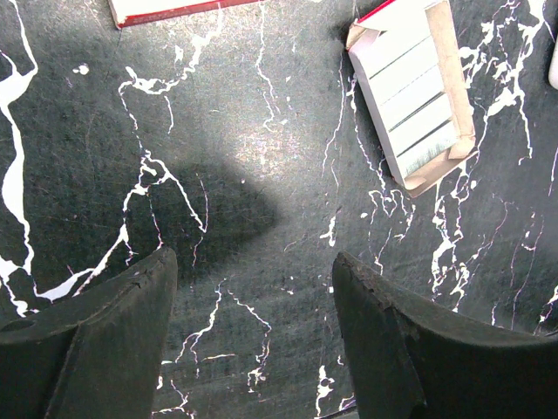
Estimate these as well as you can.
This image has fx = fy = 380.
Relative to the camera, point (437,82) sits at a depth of 6.7 inches.
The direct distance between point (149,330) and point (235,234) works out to 2.5 inches.
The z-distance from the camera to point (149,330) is 4.4 inches.
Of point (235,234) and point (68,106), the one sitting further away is point (235,234).
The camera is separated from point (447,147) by 7.4 inches.
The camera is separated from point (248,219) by 6.5 inches.
